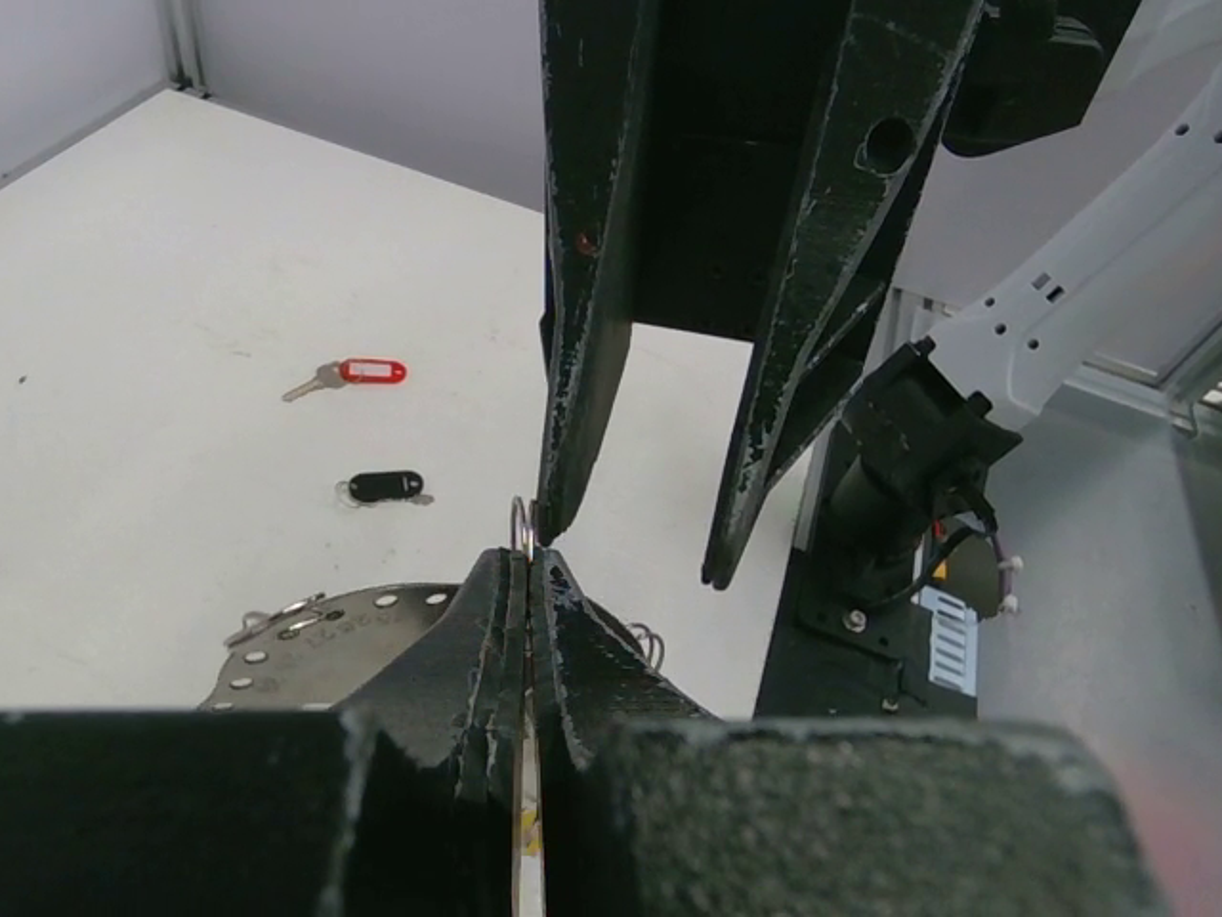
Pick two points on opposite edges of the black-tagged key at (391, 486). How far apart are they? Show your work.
Real size ≈ 4.7 cm
Edges: (348, 489), (422, 484)
Size in pixels = √((422 − 348)² + (489 − 484)²) = 74 px
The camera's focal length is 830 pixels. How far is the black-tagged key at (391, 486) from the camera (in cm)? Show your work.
Depth = focal length × real size / size in pixels = 830 × 4.7 / 74 = 52.7 cm
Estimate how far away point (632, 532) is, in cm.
53.9
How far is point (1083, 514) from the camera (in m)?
0.603
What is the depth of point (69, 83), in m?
0.739
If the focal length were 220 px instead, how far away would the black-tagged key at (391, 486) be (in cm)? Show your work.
Depth = focal length × real size / size in pixels = 220 × 4.7 / 74 = 14.0 cm
